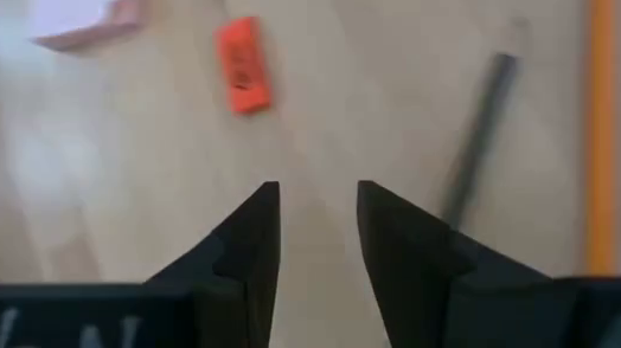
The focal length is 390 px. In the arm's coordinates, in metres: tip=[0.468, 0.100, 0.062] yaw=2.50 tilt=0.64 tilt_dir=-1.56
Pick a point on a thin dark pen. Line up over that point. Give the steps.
Thin dark pen: at (478, 147)
Where the gripper would land: (376, 197)
Offset right in the picture: about 0.042 m
Offset up in the picture: about 0.020 m
Picture right, in the arm's axes = (cos(yaw), sin(yaw)) = (cos(2.50), sin(2.50)) = (-0.801, 0.598)
Picture up, in the arm's axes = (-sin(yaw), cos(yaw)) = (-0.598, -0.801)
Move = offset right * picture right + offset up * picture up = 0.042 * (-0.801, 0.598) + 0.020 * (-0.598, -0.801) = (-0.046, 0.009) m
New position = tip + move = (0.468, 0.100) + (-0.046, 0.009) = (0.422, 0.109) m
Length of the move = sqrt((-0.046)^2 + 0.009^2) = 0.047 m
Lined up before moving (within 0.02 m)? 0.047 >= 0.02, so no
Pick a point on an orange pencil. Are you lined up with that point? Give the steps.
Orange pencil: at (600, 100)
Where the gripper would land: (376, 197)
Offset right in the picture: about 0.085 m
Offset up in the picture: about 0.036 m
Picture right, in the arm's axes = (cos(yaw), sin(yaw)) = (cos(2.50), sin(2.50)) = (-0.801, 0.598)
Picture up, in the arm's axes = (-sin(yaw), cos(yaw)) = (-0.598, -0.801)
Move = offset right * picture right + offset up * picture up = 0.085 * (-0.801, 0.598) + 0.036 * (-0.598, -0.801) = (-0.090, 0.022) m
New position = tip + move = (0.468, 0.100) + (-0.090, 0.022) = (0.378, 0.122) m
Length of the move = sqrt((-0.090)^2 + 0.022^2) = 0.093 m
Lined up (within 0.02 m)? 0.093 >= 0.02, so no
